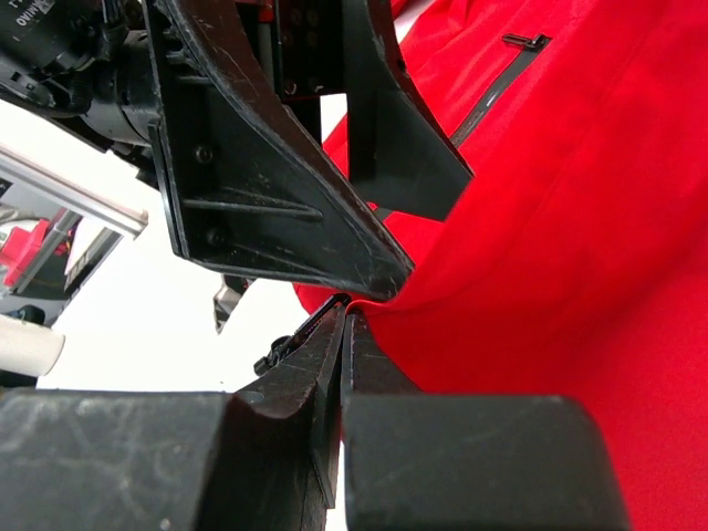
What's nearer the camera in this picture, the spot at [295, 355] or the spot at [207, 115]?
spot at [295, 355]
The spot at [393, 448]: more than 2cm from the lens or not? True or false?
True
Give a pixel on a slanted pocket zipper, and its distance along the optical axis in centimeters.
[492, 93], 32.3cm
